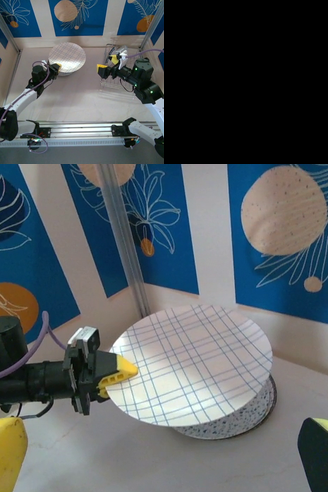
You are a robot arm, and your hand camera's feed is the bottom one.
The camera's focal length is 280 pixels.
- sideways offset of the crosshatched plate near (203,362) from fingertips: Right 6.0 centimeters
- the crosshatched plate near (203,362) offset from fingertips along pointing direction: 27.5 centimeters
